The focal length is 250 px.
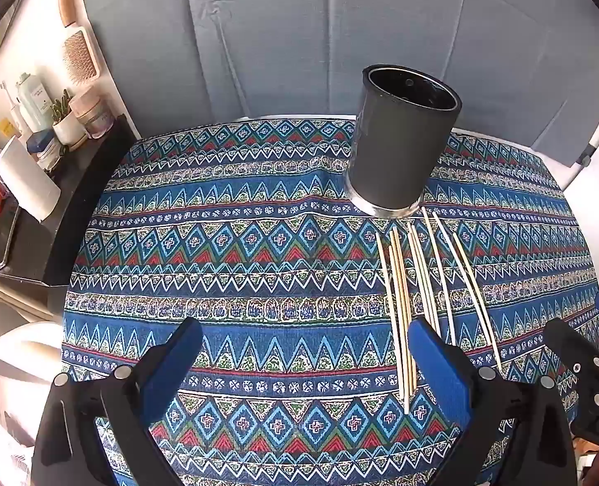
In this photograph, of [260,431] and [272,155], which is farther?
[272,155]

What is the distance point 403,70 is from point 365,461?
43.3 centimetres

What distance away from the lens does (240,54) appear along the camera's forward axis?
1.016 feet

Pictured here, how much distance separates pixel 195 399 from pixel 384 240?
0.937 ft

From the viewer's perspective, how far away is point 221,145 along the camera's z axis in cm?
39.7

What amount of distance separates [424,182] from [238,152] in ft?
0.917

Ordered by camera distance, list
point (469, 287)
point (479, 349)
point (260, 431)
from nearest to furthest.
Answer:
point (260, 431), point (479, 349), point (469, 287)

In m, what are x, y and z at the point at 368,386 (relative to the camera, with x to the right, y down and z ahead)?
(0.069, 0.145, 0.220)

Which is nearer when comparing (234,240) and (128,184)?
(234,240)

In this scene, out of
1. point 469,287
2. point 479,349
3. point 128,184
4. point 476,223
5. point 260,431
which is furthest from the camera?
point 128,184

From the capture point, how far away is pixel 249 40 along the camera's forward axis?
287 millimetres

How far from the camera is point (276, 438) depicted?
195mm

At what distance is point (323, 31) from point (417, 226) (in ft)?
1.046

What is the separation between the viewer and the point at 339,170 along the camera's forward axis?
36.2 centimetres

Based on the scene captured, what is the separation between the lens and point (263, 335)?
24.9 cm

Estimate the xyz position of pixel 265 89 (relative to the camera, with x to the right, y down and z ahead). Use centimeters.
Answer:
(-5.8, -26.2, 37.2)

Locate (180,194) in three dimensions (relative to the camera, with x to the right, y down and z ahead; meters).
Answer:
(-0.177, -0.073, 0.344)

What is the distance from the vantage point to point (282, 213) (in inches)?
12.76

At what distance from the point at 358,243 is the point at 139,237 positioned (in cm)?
29.8

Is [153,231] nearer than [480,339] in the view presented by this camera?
No

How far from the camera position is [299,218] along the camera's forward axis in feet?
1.024

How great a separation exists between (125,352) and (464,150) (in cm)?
63.8

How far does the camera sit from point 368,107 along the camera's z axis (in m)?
0.220
